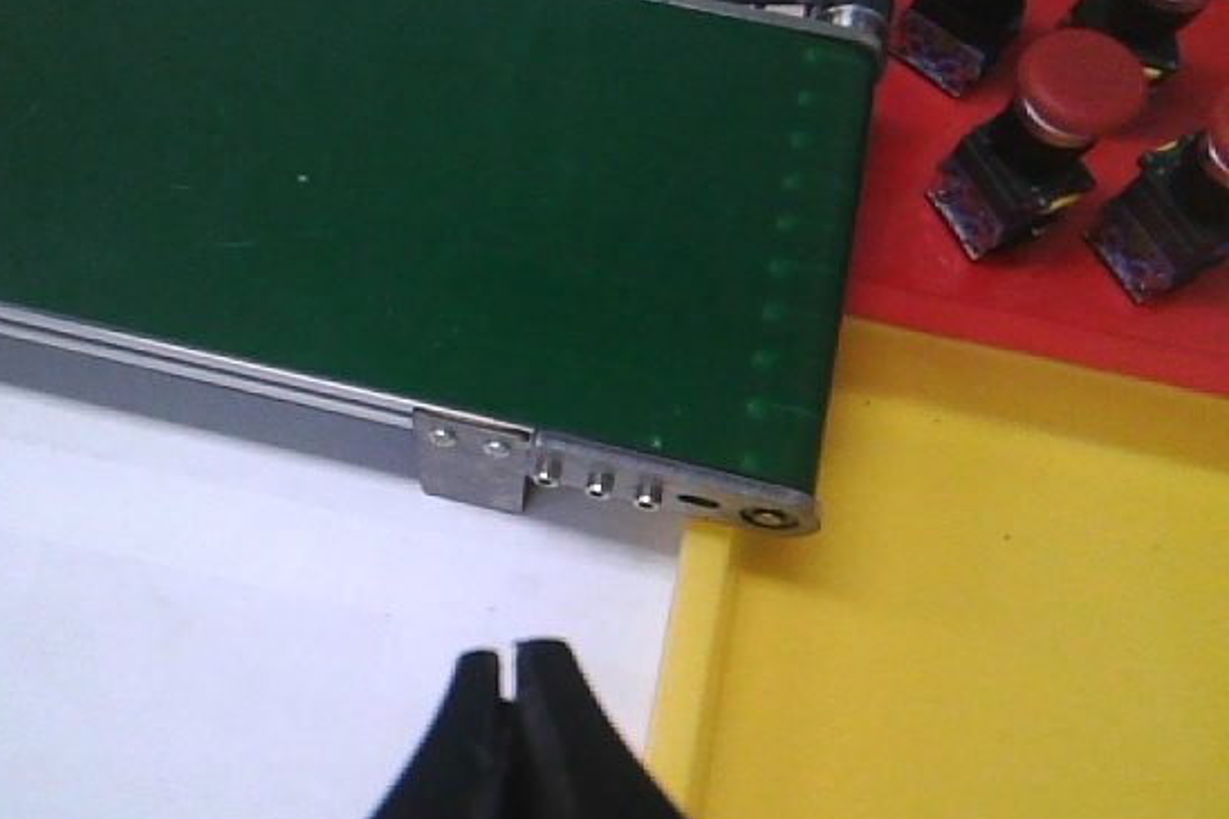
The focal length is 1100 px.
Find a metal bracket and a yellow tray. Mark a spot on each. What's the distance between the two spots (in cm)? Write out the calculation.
Metal bracket: pixel (474, 458), depth ≈ 31.6 cm
Yellow tray: pixel (943, 714), depth ≈ 33.9 cm
Gap across the image ≈ 16.2 cm
Depth gap = 33.9 − 31.6 = 2.3 cm
Straight-line distance = √(gap across the image² + depth gap²) = √(16.2² + 2.3²) = 16.4 cm
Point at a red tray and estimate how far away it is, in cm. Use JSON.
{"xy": [1046, 299], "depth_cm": 39.0}
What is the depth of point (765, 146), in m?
0.331
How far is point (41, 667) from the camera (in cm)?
34.2
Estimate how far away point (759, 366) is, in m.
0.305
